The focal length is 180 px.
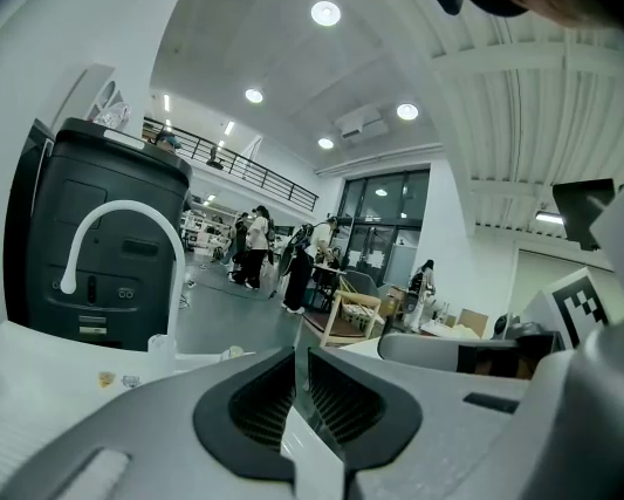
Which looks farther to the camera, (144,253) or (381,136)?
(381,136)

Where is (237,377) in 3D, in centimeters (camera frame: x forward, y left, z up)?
(6.3, 3.3, -5.7)

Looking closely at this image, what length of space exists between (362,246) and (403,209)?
1.727m

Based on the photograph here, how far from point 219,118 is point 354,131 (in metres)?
4.067

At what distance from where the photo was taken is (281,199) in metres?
6.214

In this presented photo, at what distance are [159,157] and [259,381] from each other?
0.655 m

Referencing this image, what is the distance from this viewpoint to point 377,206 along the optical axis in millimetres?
5621

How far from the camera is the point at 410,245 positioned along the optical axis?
4636mm

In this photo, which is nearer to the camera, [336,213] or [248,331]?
[248,331]

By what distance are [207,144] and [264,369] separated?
638.1 cm

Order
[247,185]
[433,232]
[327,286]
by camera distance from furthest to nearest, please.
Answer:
1. [247,185]
2. [433,232]
3. [327,286]

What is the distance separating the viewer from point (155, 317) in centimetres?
49.9

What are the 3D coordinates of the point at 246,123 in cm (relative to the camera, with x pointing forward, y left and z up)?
(481.9, 202.4, 406.1)

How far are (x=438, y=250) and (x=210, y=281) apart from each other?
4.857m

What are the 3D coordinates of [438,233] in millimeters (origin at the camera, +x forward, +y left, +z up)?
(3845, -3083, 438)

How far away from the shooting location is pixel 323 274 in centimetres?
287.0

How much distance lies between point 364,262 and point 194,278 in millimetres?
4667

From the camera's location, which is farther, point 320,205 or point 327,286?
point 320,205

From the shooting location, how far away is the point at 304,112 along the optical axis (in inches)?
185.34

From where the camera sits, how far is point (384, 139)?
4.961 m

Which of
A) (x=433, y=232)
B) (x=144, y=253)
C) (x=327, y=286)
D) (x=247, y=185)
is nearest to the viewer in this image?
(x=144, y=253)

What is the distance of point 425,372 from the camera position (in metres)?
0.059

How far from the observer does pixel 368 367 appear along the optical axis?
0.071 metres
